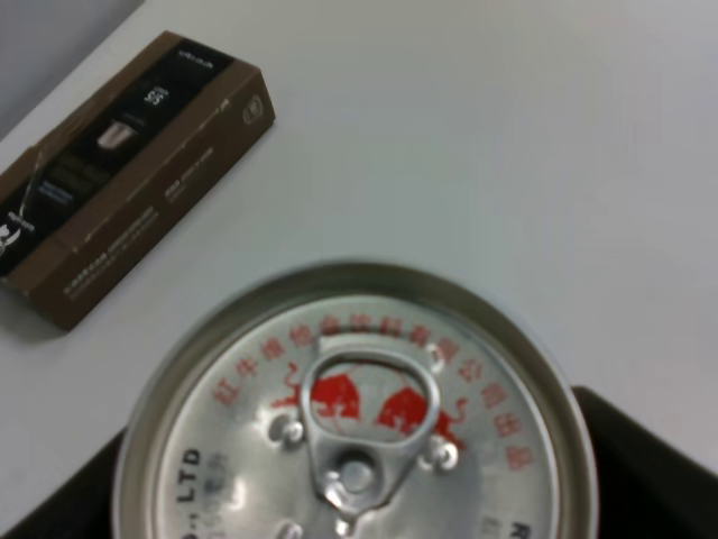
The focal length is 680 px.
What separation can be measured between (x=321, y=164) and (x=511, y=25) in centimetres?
16.2

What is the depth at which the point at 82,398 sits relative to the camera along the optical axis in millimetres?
329

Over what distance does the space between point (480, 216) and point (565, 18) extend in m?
0.18

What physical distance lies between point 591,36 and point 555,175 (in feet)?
0.41

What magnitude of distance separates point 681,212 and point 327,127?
0.658 feet

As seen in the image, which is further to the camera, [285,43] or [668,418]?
[285,43]

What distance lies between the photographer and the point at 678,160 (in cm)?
35.3

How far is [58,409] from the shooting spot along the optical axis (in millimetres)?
328

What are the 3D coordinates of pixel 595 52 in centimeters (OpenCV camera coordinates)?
(14.3, -12.7, 41.5)

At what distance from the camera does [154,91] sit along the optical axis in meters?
0.39

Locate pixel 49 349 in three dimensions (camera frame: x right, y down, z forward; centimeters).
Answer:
(-15.5, 4.3, 34.7)

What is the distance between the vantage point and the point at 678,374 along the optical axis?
28.3 cm

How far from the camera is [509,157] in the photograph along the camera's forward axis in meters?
0.37

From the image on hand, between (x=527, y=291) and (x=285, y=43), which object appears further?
(x=285, y=43)

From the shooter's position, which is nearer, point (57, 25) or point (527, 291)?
point (527, 291)

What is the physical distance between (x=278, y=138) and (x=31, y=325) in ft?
0.56

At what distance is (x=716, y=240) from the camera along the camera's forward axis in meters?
0.32

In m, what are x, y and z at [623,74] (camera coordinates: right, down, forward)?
(0.154, -0.110, 0.400)

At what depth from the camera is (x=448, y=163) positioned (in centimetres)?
37.5

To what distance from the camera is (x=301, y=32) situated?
475 millimetres

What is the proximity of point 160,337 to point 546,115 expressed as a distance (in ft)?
0.80
